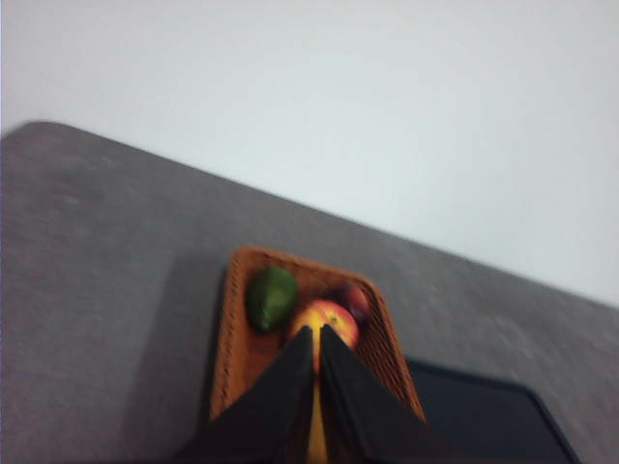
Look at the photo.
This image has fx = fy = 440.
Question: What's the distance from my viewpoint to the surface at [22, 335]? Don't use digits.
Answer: fifteen inches

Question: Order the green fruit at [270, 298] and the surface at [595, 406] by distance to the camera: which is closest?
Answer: the green fruit at [270, 298]

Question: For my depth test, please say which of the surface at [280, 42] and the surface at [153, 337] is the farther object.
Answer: the surface at [280, 42]

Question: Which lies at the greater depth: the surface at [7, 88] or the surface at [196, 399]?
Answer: the surface at [7, 88]

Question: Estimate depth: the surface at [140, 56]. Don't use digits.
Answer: twenty-six inches

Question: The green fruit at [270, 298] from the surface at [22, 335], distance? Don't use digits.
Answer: nine inches

